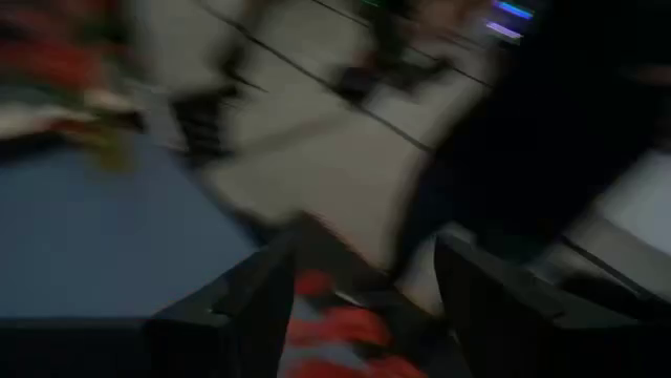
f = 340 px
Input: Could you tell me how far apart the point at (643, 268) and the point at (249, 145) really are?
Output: 225 centimetres
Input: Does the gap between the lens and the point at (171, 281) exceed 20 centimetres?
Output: Yes
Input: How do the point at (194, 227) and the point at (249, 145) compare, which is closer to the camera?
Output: The point at (194, 227)
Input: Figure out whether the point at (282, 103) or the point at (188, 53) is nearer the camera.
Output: The point at (282, 103)
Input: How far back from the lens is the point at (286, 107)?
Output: 219 centimetres
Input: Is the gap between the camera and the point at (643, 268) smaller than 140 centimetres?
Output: No
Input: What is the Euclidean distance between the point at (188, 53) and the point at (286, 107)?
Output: 111 centimetres
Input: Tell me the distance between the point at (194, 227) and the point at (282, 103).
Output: 175 centimetres
